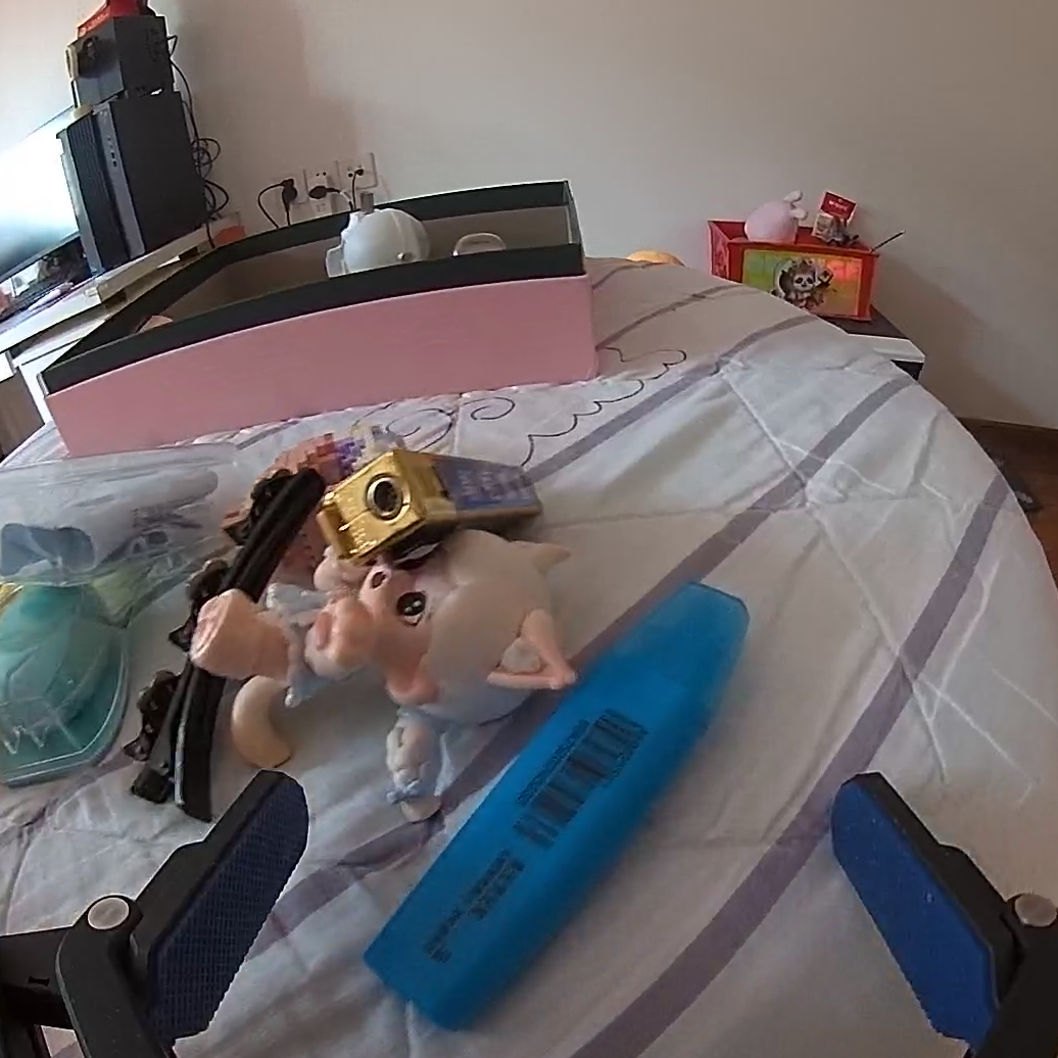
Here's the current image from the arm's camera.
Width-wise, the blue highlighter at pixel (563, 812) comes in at 2.5cm.
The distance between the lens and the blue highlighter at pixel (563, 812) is 10.2cm.
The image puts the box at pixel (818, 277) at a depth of 107.4cm.
